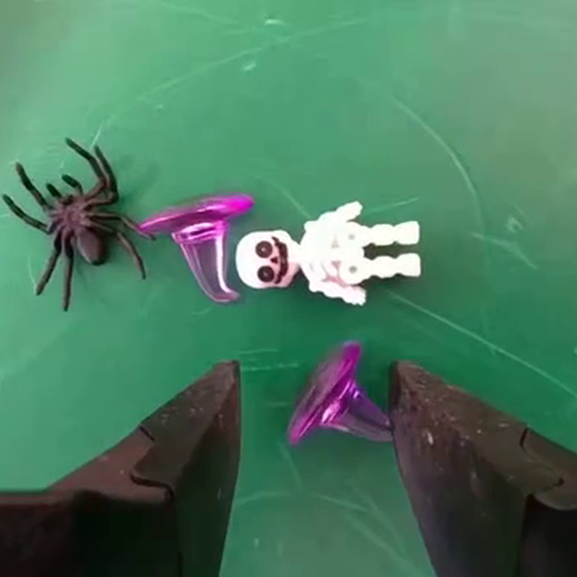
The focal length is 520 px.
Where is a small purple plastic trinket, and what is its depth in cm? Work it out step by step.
Location: (337, 407)
Opposite edges: (339, 348), (340, 430)
Size in pixels = √((340 - 339)² + (430 - 348)²) = 82 px
True size ≈ 1.7 cm
Depth = focal length · true size / size in pixels = 520 · 1.7 / 82 = 10.8 cm
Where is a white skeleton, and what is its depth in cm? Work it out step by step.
Location: (326, 257)
Opposite edges: (249, 286), (419, 234)
Size in pixels = √((419 - 249)² + (286 - 234)²) = 178 px
True size ≈ 3.5 cm
Depth = focal length · true size / size in pixels = 520 · 3.5 / 178 = 10.2 cm
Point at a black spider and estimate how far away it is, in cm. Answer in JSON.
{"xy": [80, 231], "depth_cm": 11.4}
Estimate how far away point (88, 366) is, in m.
0.120
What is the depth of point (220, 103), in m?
0.108
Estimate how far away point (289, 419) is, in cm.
11.4
